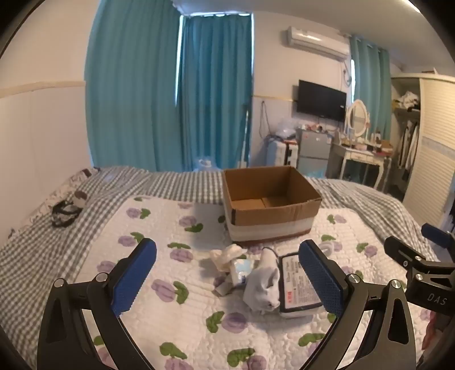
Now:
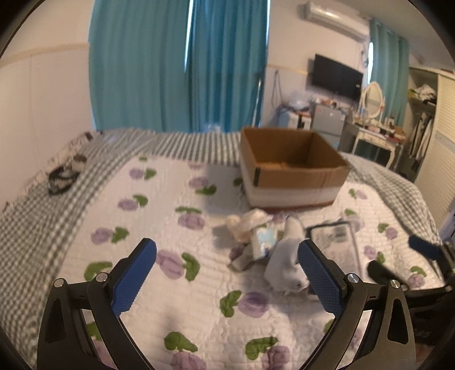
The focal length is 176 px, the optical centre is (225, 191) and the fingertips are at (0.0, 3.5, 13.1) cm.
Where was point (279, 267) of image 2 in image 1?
[253, 291]
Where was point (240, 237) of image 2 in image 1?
[221, 268]
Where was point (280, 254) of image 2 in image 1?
[254, 281]
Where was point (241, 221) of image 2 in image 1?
[221, 254]
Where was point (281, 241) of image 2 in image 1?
[255, 270]
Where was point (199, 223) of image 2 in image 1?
[188, 257]
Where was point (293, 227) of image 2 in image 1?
[266, 257]
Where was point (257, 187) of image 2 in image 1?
[235, 225]
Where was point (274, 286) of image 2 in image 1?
[251, 307]
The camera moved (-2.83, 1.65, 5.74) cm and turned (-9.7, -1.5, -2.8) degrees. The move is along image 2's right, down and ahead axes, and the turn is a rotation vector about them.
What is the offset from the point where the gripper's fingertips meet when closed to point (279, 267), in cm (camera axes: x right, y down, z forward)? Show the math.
In image 1: (253, 291)
Lens distortion: too large to triangulate
Estimated depth ≈ 21.3 cm
Right of the camera ≈ 7.3 cm
Down from the camera ≈ 10.2 cm
From the fingertips = (right, down, depth) - fingertips = (7.3, 10.2, 21.3) - (0.0, 3.5, 13.1) = (7.3, 6.7, 8.2) cm
Between the fingers? no
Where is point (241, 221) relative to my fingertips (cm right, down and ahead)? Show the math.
In image 1: (221, 254)
Lens distortion: small
Corrected for the turn = (221, 254) rotated by (9.7, 1.5, 2.8) degrees = (223, 222)
Shift in x = 223 - 241 = -18 px
Pixels from centre = 223 - 225 = -2 px
Depth = (focal length · move right - pixels from centre · move ahead) / shift = (176 · (-2.83) - (-2) · 5.74) / (-18) = (-498.08 - (-11.48)) / (-18) = -486.6 / (-18) = 27.0 cm
Right of the camera = (x - centre x) · depth / focal length = (241 - 225) · 27.0 / 176 = 2.5 cm
Down from the camera = (y - centre y) · depth / focal length = (221 - 191) · 27.0 / 176 = 4.6 cm
From the fingertips = (right, down, depth) - fingertips = (2.5, 4.6, 27.0) - (0.0, 3.5, 13.1) = (2.5, 1.1, 13.9) cm
Between the fingers? no
